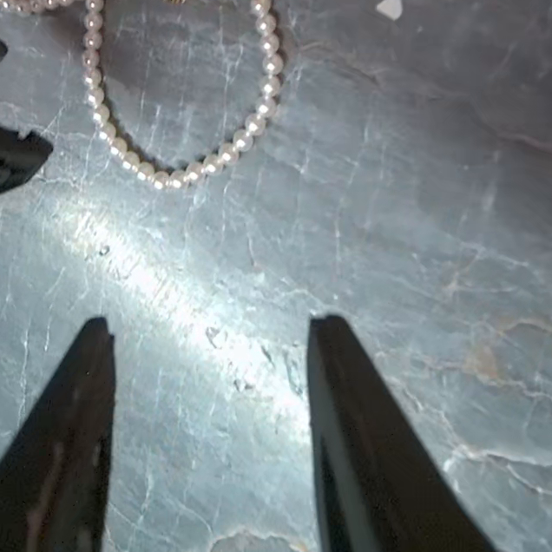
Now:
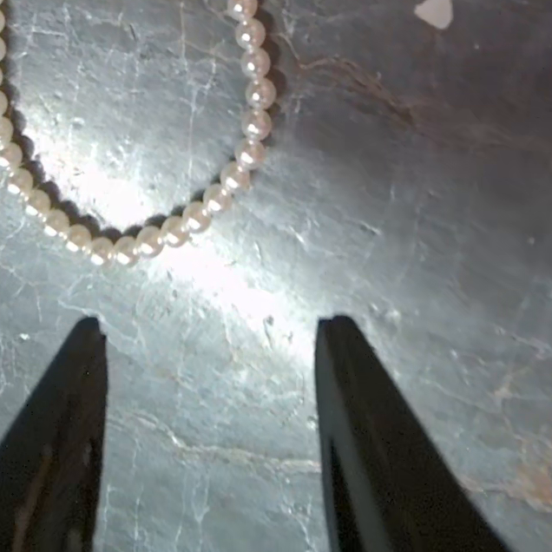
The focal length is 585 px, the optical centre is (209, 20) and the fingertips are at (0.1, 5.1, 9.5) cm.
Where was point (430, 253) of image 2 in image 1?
[395, 179]
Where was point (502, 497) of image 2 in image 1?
[458, 374]
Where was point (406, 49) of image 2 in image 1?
[372, 34]
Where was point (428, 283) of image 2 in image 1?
[394, 202]
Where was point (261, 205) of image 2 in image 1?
[274, 146]
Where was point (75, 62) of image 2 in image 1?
[148, 49]
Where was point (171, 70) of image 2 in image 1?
[212, 53]
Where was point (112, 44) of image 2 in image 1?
[173, 36]
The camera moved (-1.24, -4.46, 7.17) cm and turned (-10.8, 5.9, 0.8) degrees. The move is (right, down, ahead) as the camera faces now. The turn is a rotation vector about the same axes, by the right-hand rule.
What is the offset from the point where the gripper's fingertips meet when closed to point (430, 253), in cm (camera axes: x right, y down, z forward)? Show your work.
Match in image 1: (395, 179)
Lens distortion: small
Corrected for the turn = (395, 179) rotated by (10.8, -5.9, -0.8) degrees = (327, 60)
Shift in y = 60 - 253 = -193 px
Pixels from centre = 60 - 20 = 40 px
Depth = (focal length · move down - pixels from centre · move ahead) / shift = (585 · (-4.46) - 40 · 7.17) / (-193) = (-2609.1 - 286.8) / (-193) = -2895.9 / (-193) = 15.0 cm
Right of the camera ≈ 5.7 cm
Down from the camera ≈ 5.6 cm
Offset = (right, down, depth) - fingertips = (5.7, 5.6, 15.0) - (0.1, 5.1, 9.5) = (5.6, 0.5, 5.5) cm
Would closing now pinch that exact spot? no
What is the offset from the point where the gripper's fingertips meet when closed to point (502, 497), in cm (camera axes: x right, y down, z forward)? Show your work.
Match in image 1: (458, 374)
Lens distortion: small
Corrected for the turn = (458, 374) rotated by (10.8, -5.9, -0.8) degrees = (375, 225)
Shift in y = 225 - 497 = -272 px
Pixels from centre = 225 - 20 = 205 px
Depth = (focal length · move down - pixels from centre · move ahead) / shift = (585 · (-4.46) - 205 · 7.17) / (-272) = (-2609.1 - 1469.85) / (-272) = -4078.95 / (-272) = 15.0 cm
Right of the camera ≈ 7.6 cm
Down from the camera ≈ 11.4 cm
Offset = (right, down, depth) - fingertips = (7.6, 11.4, 15.0) - (0.1, 5.1, 9.5) = (7.5, 6.3, 5.5) cm
Would closing now pinch that exact spot? no
